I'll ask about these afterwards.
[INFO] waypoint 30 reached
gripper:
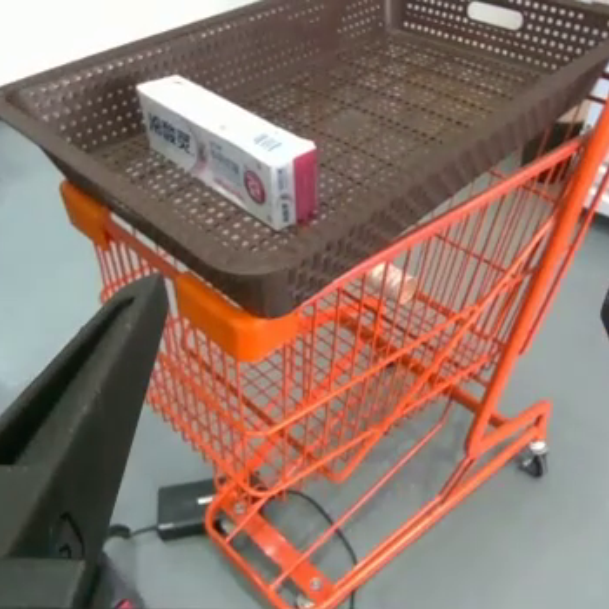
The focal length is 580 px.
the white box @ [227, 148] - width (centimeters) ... 6.6
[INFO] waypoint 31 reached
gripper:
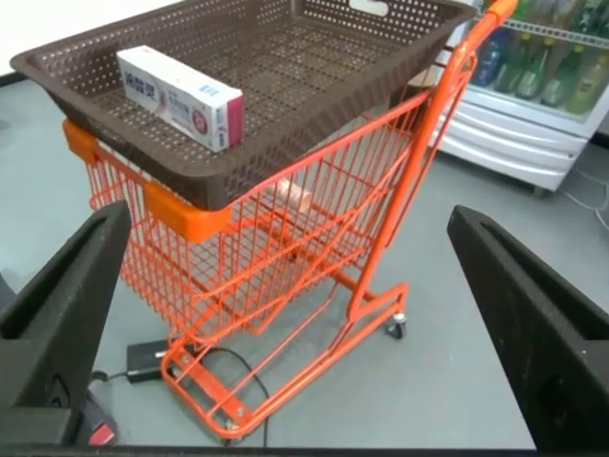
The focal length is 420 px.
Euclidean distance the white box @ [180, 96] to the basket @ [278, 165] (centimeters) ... 13.1
